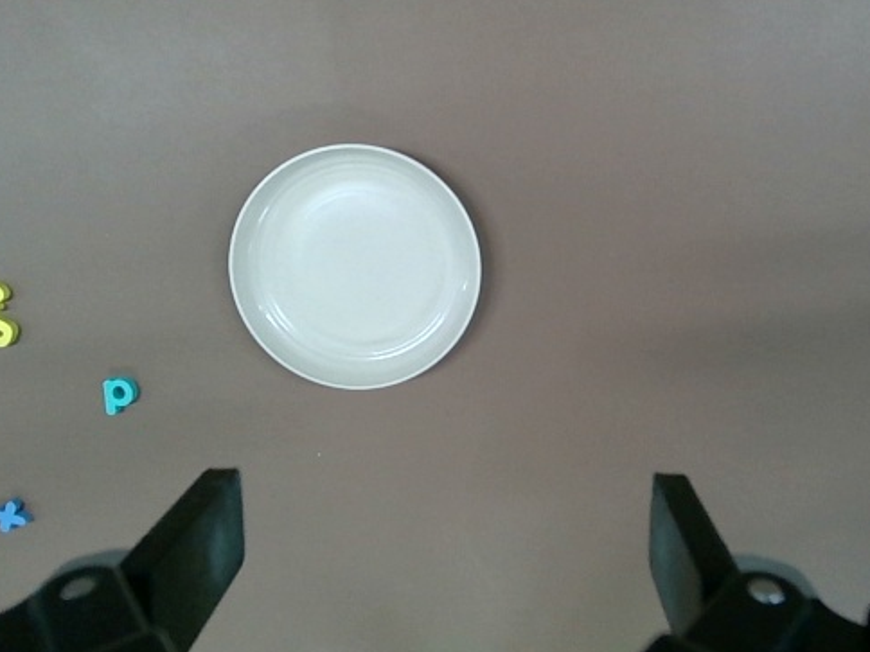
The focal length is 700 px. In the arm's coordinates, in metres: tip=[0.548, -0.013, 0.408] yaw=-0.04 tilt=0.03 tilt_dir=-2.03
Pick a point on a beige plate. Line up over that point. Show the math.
Beige plate: pixel (355, 264)
Spot straight below the gripper: (485, 239)
Error right in the image ~ -0.106 m
Error up in the image ~ -0.018 m
Image right, in the arm's axes = (cos(yaw), sin(yaw)) = (cos(-0.04), sin(-0.04)) = (0.999, -0.040)
Image up, in the arm's axes = (-sin(yaw), cos(yaw)) = (0.040, 0.999)
Move = error right * image right + error up * image up = -0.106 * (0.999, -0.040) + (-0.018) * (0.040, 0.999) = (-0.107, -0.014) m
Goal = tip + move = (0.548, -0.013) + (-0.107, -0.014) = (0.441, -0.027) m
Length of the move = sqrt((-0.107)**2 + (-0.014)**2) = 0.108 m
Lined up to begin with (within 0.02 m)? 0.108 >= 0.02, so no
